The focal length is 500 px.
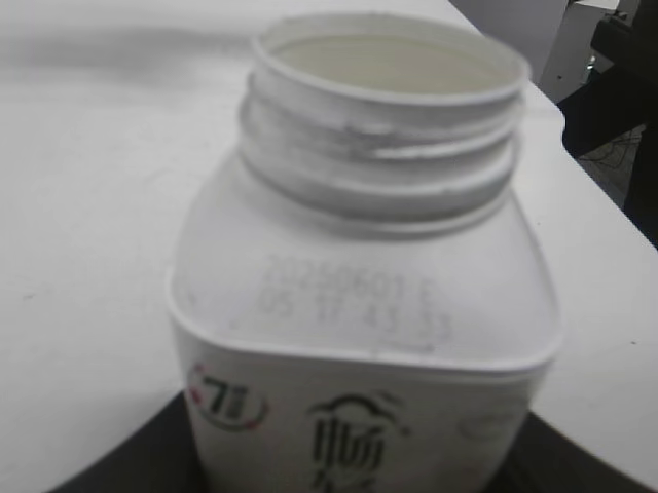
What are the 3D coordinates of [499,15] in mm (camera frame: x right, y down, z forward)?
(202, -255, 607)

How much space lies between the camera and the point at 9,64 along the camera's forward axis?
31.3 cm

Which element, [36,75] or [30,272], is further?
[36,75]

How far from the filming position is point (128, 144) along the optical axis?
0.828ft

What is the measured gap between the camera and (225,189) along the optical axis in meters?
0.23

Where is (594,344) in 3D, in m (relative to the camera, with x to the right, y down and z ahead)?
(0.092, 0.040, 0.176)

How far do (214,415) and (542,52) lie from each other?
2.223 ft

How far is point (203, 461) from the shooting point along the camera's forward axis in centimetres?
8.1

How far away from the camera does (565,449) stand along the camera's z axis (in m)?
0.07

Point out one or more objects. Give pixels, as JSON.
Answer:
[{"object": "bottle", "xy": [360, 309]}]

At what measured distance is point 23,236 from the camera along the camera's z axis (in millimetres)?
195

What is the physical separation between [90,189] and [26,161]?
0.04 m

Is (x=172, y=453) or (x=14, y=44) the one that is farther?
(x=14, y=44)

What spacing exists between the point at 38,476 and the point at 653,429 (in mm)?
172

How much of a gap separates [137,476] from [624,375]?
0.517ft

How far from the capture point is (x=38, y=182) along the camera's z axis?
0.729ft

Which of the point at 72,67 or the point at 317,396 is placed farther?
the point at 72,67

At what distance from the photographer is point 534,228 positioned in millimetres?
225
